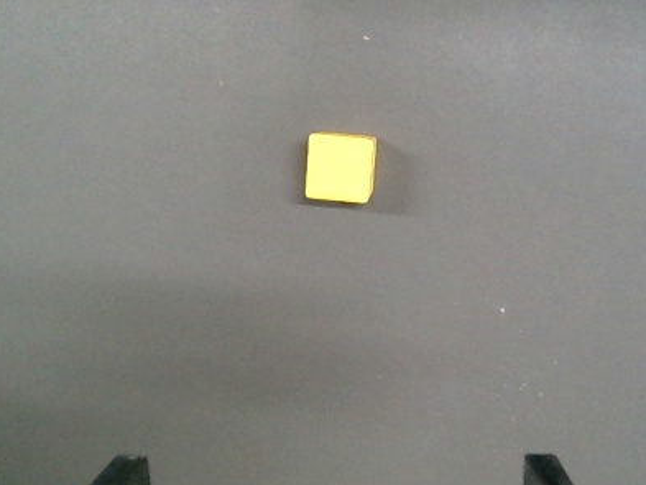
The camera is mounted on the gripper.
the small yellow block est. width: 0.051 m
